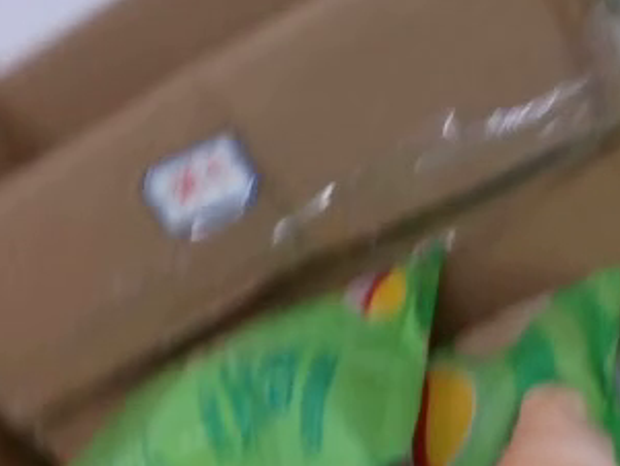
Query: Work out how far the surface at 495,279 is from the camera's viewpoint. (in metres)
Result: About 0.464 m
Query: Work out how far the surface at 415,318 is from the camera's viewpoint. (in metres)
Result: About 0.425 m
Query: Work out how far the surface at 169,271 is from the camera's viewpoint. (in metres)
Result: About 0.455 m
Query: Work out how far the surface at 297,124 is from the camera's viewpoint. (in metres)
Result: About 0.420 m
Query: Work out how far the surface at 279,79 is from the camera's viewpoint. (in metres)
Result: About 0.410 m
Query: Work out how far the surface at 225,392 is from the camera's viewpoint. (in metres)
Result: About 0.405 m
